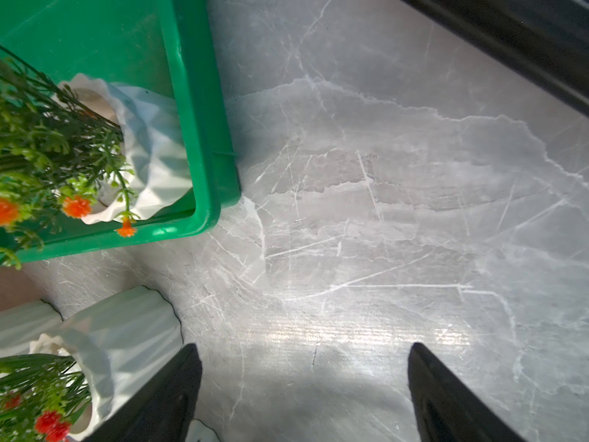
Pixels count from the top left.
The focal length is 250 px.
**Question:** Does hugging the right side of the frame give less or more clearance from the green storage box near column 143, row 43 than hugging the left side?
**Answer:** more

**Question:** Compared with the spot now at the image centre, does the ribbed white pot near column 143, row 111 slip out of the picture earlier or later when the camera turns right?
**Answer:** earlier

